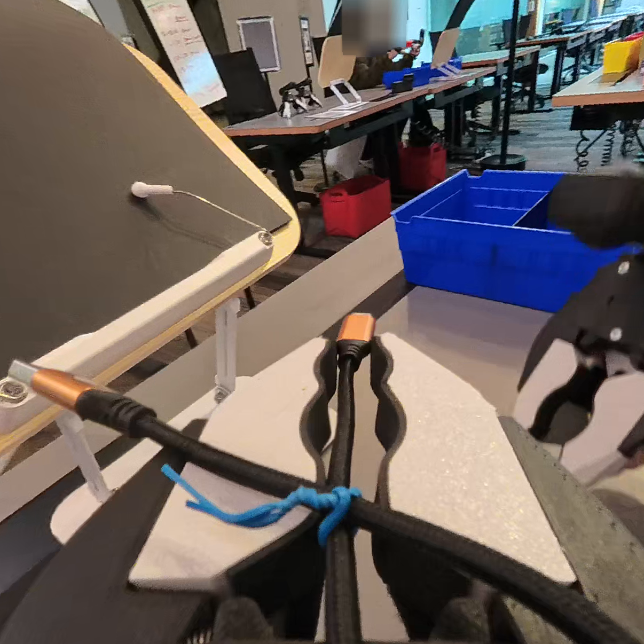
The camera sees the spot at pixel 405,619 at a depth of 238 mm.
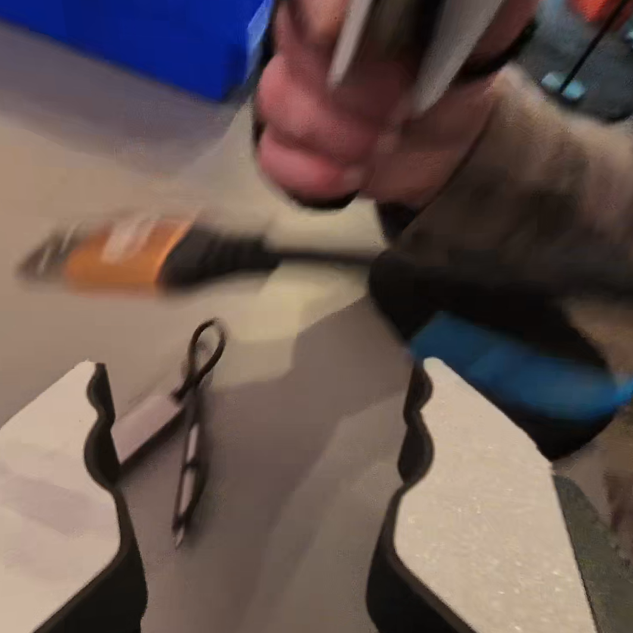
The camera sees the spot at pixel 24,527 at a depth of 66 mm.
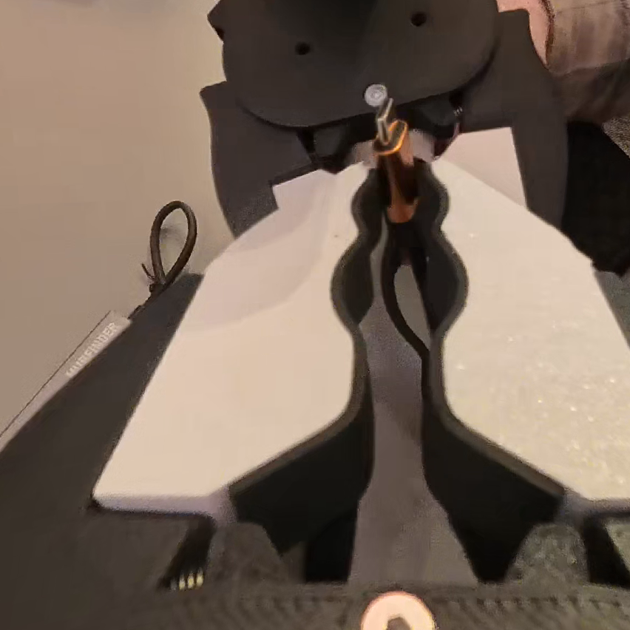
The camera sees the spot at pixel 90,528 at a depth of 69 mm.
